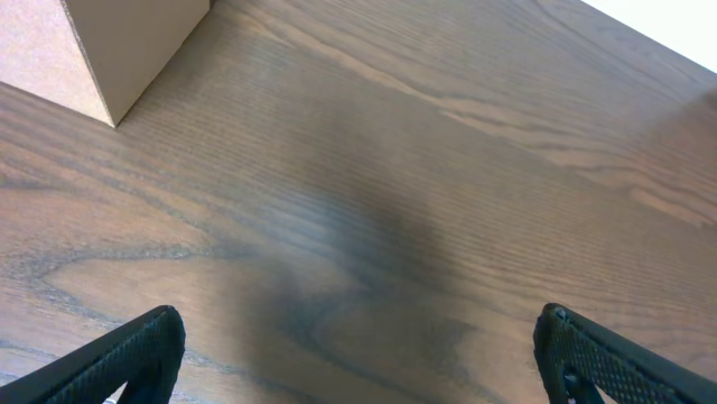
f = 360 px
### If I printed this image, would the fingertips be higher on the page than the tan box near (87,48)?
No.

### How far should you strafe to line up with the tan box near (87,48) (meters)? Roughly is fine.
It's 0.13 meters to the left.

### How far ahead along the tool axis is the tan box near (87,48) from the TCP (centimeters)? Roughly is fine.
Looks like 12 centimeters.

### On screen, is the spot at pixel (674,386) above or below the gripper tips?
In the frame, the spot at pixel (674,386) is below the gripper tips.

